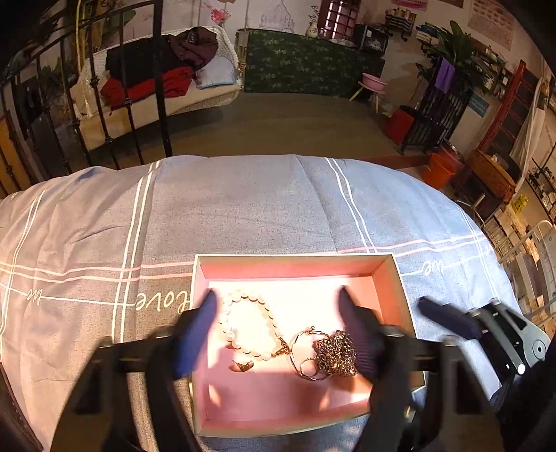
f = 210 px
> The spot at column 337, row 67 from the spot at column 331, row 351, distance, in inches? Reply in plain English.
distance from the spot at column 337, row 67 to the spot at column 331, row 351 is roughly 110 in
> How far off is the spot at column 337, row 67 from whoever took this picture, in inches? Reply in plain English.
The estimated depth of the spot at column 337, row 67 from the camera is 75 in.
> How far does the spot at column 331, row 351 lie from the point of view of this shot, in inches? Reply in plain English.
From the viewpoint of this photo, the spot at column 331, row 351 is 7 in away.
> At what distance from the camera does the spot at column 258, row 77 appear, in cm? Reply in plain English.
The spot at column 258, row 77 is at a depth of 177 cm.
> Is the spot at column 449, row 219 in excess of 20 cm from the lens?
Yes.
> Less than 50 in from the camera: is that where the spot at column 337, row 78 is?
No.
